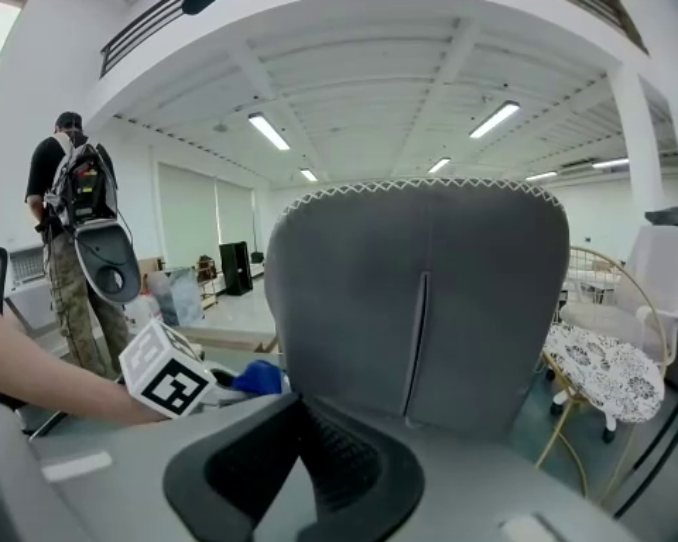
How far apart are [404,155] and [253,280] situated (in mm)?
4852

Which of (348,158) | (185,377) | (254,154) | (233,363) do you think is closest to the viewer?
(185,377)

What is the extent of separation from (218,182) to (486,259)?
5241 mm

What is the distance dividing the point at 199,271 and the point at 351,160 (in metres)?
4.315

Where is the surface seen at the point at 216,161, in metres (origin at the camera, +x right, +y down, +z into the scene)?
(-2.487, -2.396, 3.849)

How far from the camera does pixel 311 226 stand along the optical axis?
20.0 centimetres

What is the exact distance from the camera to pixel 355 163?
537.1 centimetres

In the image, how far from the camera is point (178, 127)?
7.809ft

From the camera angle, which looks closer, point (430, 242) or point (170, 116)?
point (430, 242)

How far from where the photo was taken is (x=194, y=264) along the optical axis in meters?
3.566

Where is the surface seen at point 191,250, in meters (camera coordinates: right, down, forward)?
(-2.787, -0.448, 3.490)

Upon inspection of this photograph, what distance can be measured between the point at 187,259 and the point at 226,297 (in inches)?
42.57

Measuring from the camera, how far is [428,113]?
2.757 m

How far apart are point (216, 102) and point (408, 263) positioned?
3.280m

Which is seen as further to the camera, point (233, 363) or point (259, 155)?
point (259, 155)

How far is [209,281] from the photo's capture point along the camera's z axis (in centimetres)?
353.3

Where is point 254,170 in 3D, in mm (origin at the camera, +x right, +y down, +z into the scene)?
(-2119, -2709, 5113)

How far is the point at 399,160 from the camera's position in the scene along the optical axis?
16.459 feet

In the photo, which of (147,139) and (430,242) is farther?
(147,139)

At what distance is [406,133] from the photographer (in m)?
3.704

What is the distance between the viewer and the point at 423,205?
17.8cm

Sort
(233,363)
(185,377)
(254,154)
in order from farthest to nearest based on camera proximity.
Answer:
(254,154) > (233,363) > (185,377)

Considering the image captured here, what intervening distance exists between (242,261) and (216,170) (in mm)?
2105
